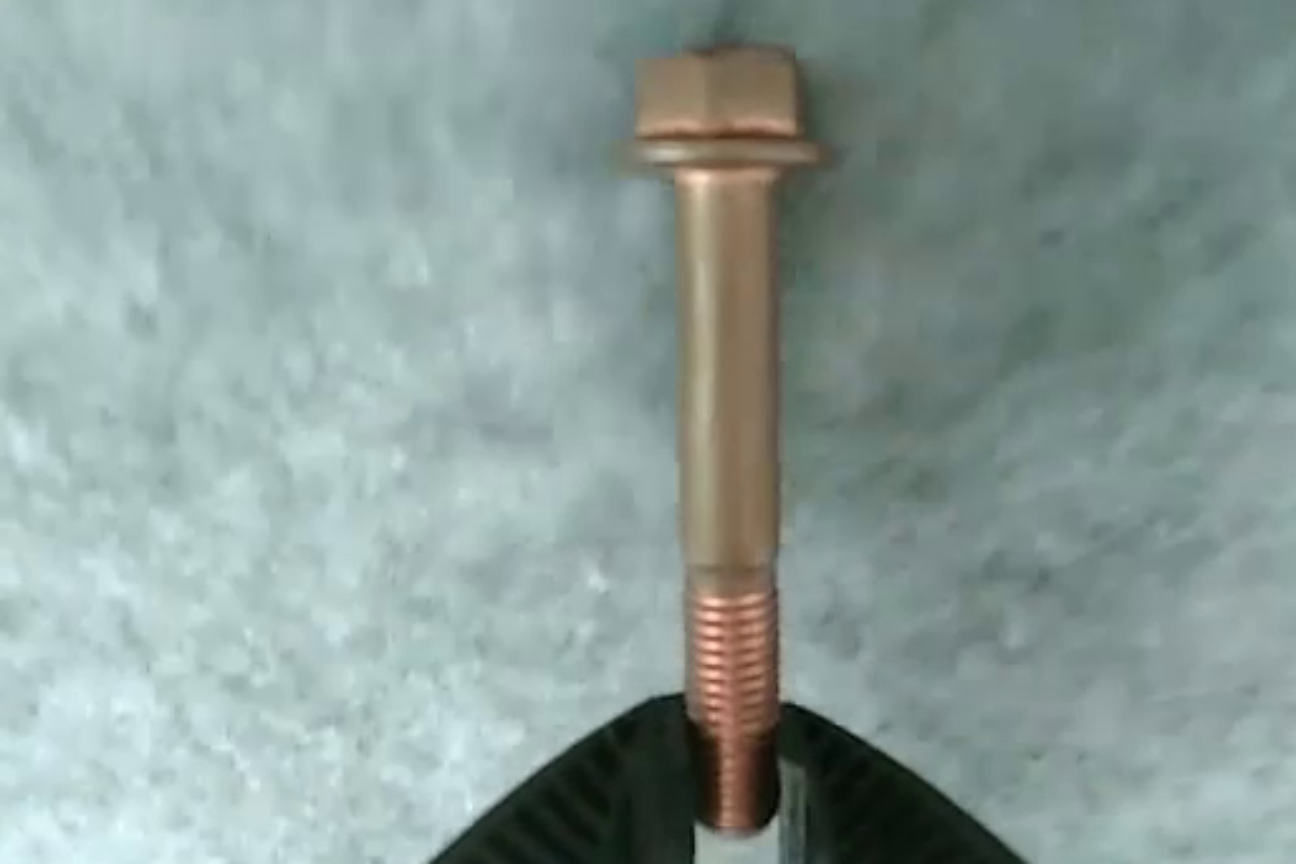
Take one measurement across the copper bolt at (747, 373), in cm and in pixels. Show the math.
Real span: about 6.6 cm
Endpoints: (718, 48), (779, 715)
Apparent span = sqrt((779 - 718)^2 + (715 - 48)^2) = 670 px
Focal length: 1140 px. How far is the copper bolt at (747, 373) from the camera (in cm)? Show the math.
Depth = focal length * real span / apparent span = 1140 * 6.6 / 670 = 11.2 cm
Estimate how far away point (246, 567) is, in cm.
14.6
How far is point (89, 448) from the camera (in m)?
0.135
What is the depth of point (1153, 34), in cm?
10.5
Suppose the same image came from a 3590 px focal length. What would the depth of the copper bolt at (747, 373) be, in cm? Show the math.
Depth = focal length * real span / apparent span = 3590 * 6.6 / 670 = 35.4 cm
